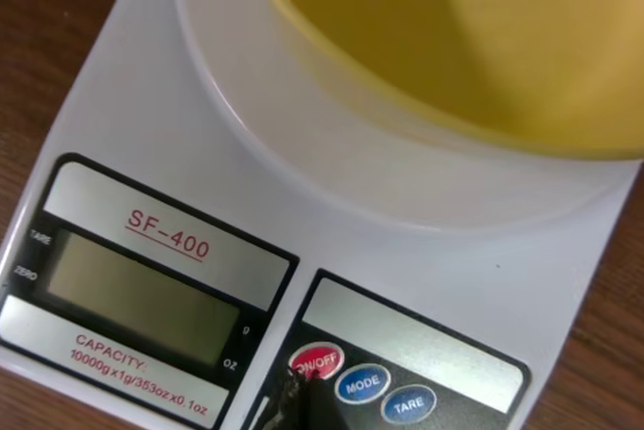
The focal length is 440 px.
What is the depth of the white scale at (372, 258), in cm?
12.1
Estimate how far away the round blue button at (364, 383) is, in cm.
12.5
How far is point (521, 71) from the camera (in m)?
0.105
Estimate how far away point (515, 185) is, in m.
0.109
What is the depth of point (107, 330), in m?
0.119
